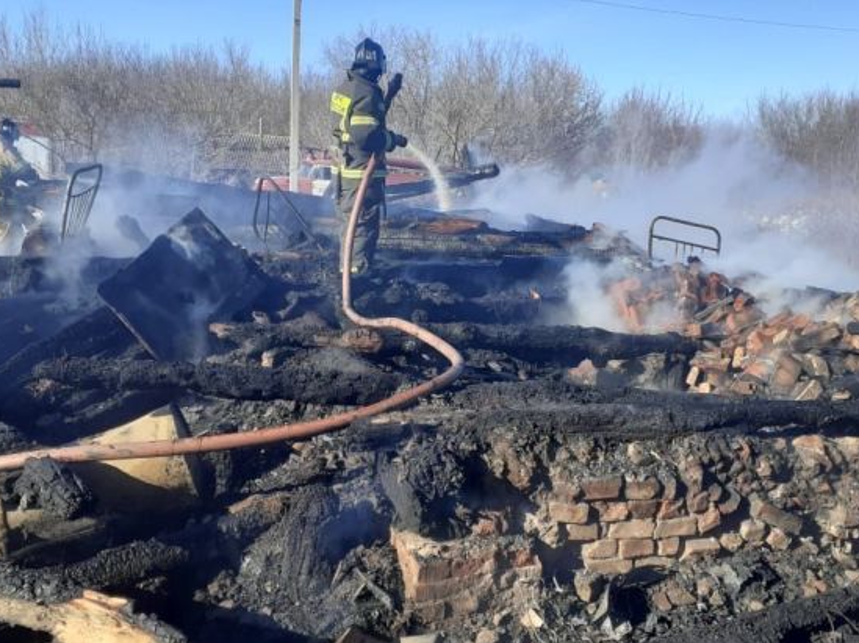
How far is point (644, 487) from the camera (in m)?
3.91
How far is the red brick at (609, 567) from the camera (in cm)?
392.2
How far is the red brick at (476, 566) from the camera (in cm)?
356.1
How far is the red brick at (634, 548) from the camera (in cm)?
396.4
